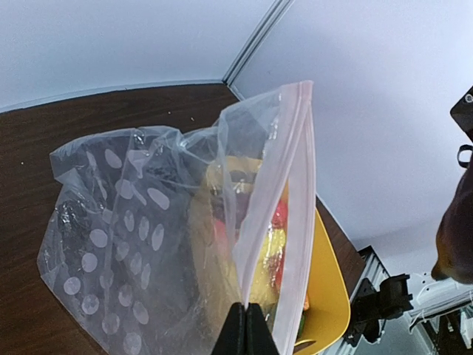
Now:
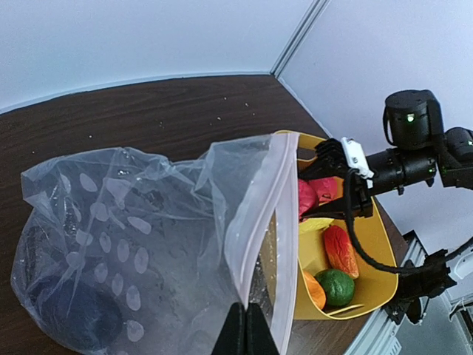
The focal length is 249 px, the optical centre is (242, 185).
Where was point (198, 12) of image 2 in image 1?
[142, 17]
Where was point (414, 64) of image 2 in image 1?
[378, 76]
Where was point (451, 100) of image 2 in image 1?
[415, 115]
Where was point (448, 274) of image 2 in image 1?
[409, 301]
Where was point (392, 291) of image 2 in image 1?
[345, 324]
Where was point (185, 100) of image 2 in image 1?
[126, 117]
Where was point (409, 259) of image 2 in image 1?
[365, 277]
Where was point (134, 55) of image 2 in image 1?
[72, 67]
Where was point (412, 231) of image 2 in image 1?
[369, 247]
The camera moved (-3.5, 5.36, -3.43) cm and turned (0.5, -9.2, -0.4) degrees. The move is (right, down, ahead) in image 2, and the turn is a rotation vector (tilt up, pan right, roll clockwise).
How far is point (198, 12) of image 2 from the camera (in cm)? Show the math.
Match in image 1: (142, 17)
Lens distortion: too large to triangulate
Estimated depth ≈ 46.9 cm
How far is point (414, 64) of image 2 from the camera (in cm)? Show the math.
Match in image 1: (378, 76)
Lens distortion: too large to triangulate
Estimated depth ≈ 49.7 cm
